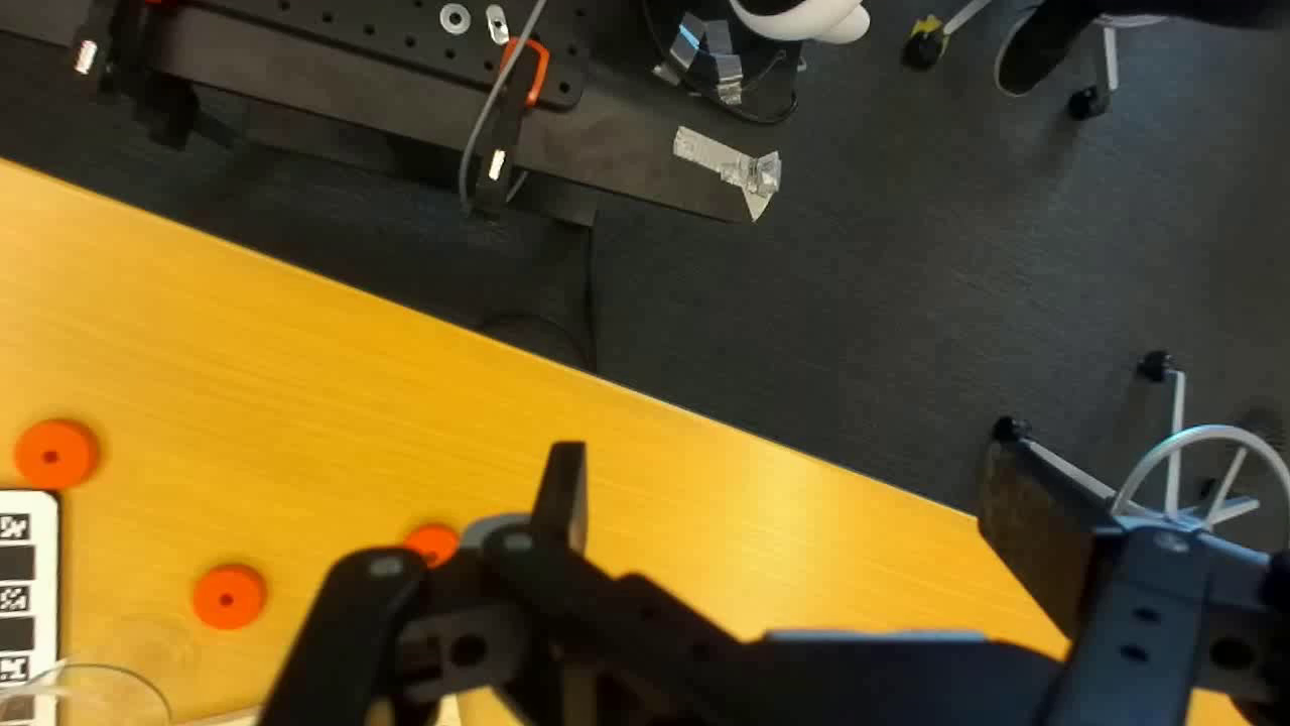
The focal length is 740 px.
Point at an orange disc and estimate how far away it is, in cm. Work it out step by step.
Position in the image: (55, 452)
Edges: (56, 419), (56, 489)
Size in the image = 489 - 419 = 70 px
Physical size ≈ 3.7 cm
Distance from the camera = focal length × physical size / size in the image = 740 × 3.7 / 70 = 39.1 cm
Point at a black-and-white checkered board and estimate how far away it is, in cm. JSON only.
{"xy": [28, 507], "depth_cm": 39.5}
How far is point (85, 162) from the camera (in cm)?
126.8
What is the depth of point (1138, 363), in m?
1.739
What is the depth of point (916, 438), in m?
1.644
